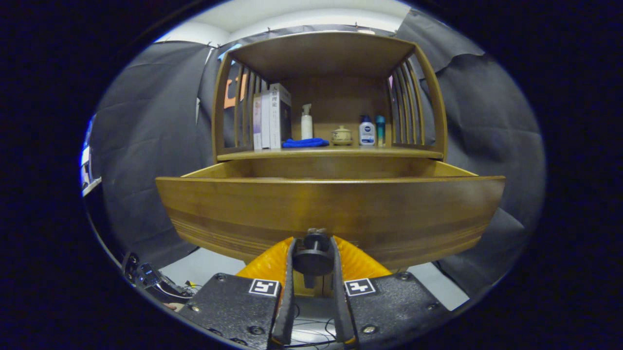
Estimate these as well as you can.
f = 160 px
**Question:** What's the distance from my viewpoint to the small lidded pot at (341, 135) in inches? Round it. Don't use digits.
**Answer:** twenty-three inches

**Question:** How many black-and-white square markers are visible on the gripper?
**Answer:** There are two black-and-white square markers on the gripper.

**Question:** Quick one: how much further out is the blue cloth at (305, 143) than the wooden drawer at (331, 209) in inches? Round it. Don't use digits.
**Answer:** sixteen inches

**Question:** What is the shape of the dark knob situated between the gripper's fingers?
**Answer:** The dark knob is round.

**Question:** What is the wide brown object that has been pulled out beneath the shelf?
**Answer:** A wooden drawer

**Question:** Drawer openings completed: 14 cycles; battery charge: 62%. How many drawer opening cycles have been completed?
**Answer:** A total of 14 drawer opening cycles have been completed.

